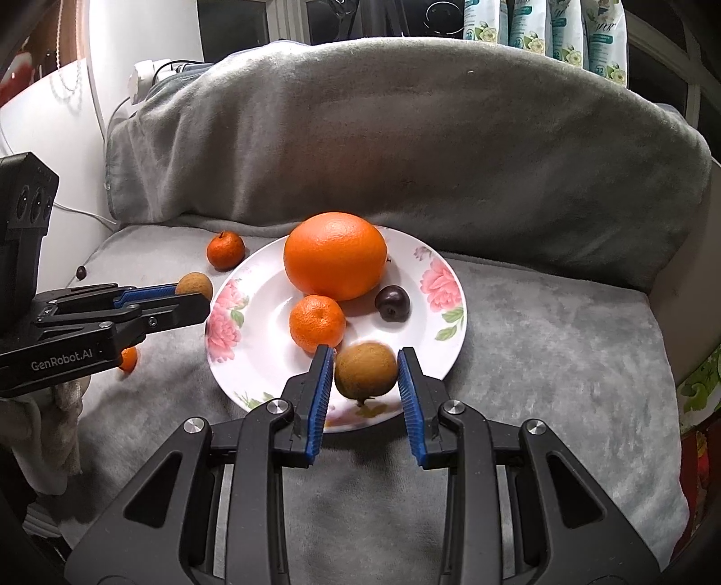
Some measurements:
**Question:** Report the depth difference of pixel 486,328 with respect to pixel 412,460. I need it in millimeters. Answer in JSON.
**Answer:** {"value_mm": 60}

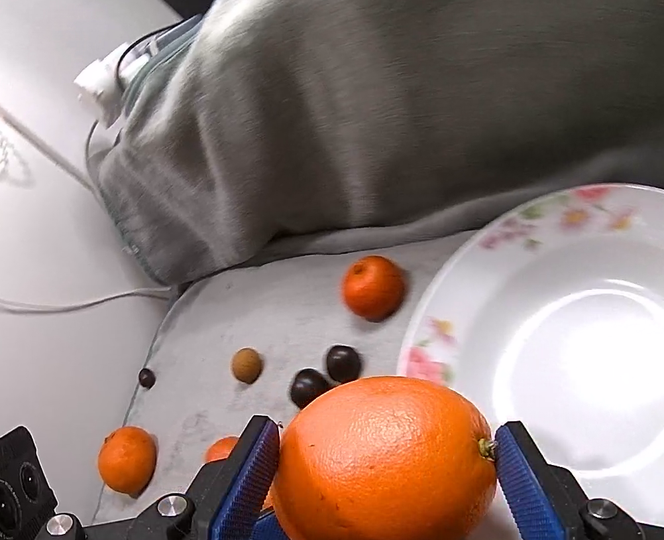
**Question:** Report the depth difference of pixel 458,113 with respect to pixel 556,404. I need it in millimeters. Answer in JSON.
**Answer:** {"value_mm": 40}

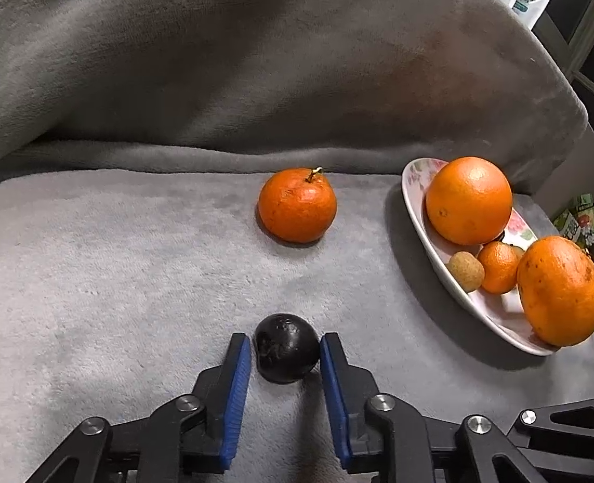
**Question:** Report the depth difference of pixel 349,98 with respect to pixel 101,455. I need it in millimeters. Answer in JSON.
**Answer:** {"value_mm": 143}

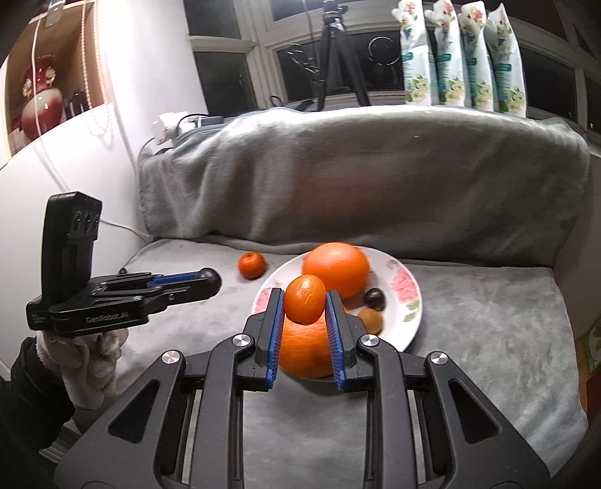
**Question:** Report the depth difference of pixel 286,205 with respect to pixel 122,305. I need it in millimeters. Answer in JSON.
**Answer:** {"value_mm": 202}

